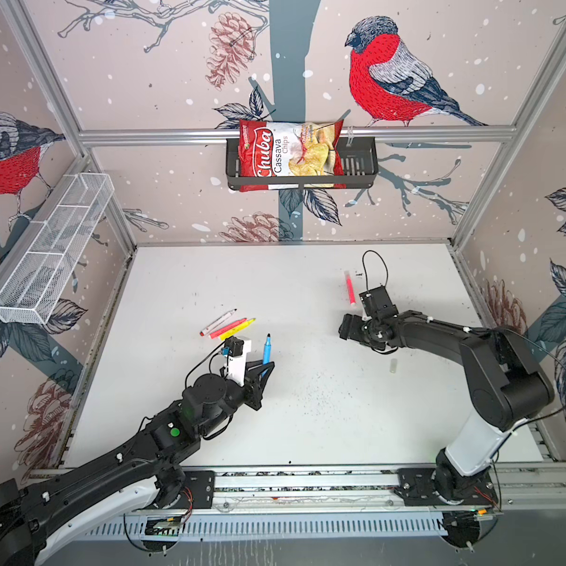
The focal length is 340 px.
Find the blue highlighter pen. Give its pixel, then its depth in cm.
(267, 357), 74.7 cm
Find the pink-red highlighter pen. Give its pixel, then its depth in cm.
(349, 283), 112.6 cm
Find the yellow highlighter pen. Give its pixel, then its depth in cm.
(238, 329), 100.0 cm
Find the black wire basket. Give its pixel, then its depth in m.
(361, 156), 0.963 m
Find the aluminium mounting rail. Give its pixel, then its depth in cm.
(520, 488), 75.9 cm
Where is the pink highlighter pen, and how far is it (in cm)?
(213, 336), 99.6 cm
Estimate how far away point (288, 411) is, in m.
0.862
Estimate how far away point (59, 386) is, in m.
0.888
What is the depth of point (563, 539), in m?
0.695
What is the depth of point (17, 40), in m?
0.754
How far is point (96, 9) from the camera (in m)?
0.749
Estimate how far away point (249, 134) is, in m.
0.885
